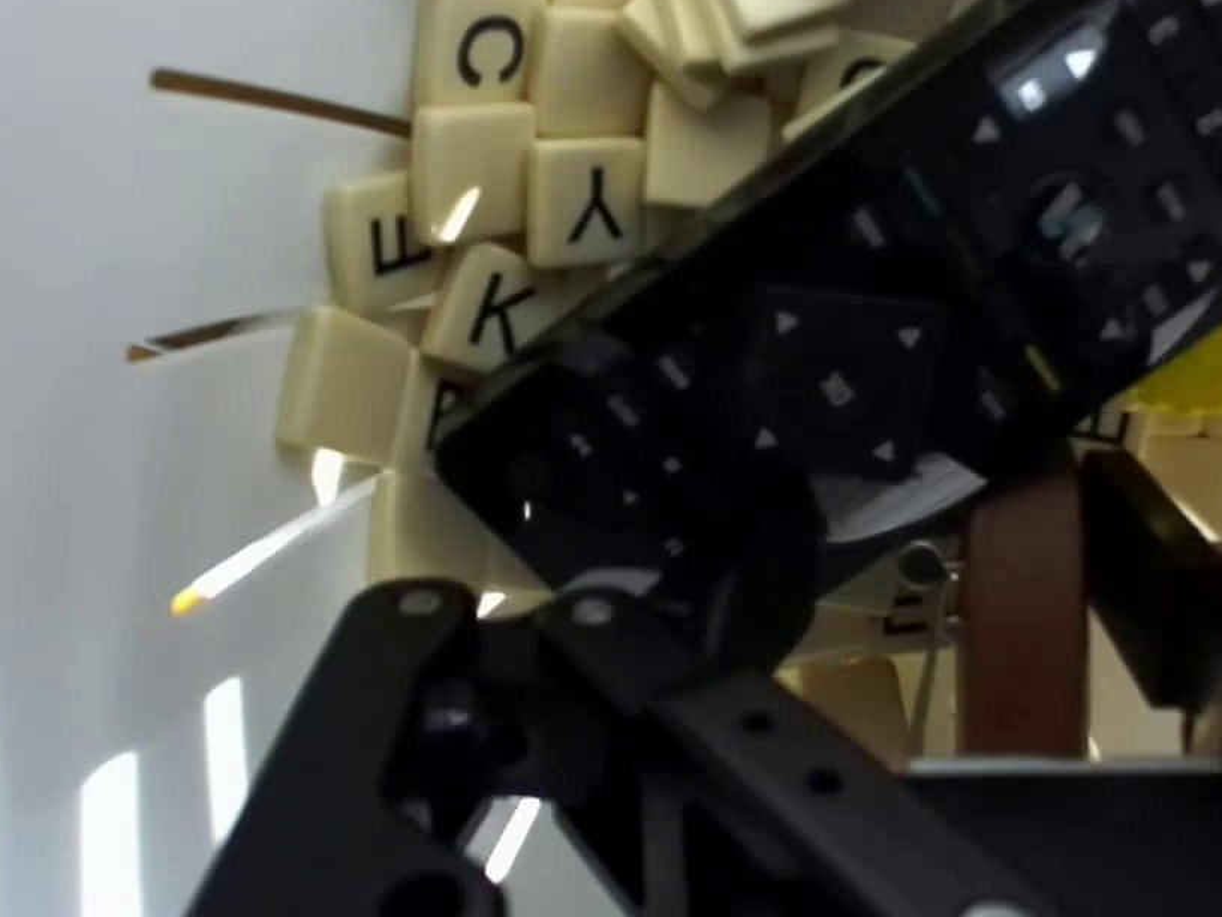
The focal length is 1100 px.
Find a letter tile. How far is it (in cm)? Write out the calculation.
Position in the image: (589, 54)
Edges: (591, 6), (591, 135)
Size in the image = 135 - 6 = 129 px
True size ≈ 1.8 cm
Depth = focal length * true size / size in the image = 1100 * 1.8 / 129 = 15.3 cm
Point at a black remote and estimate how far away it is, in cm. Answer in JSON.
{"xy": [1014, 198], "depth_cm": 14.0}
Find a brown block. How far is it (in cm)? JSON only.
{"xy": [1028, 633], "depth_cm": 14.8}
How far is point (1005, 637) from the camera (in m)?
0.15
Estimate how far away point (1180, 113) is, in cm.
13.8
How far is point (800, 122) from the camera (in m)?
0.16
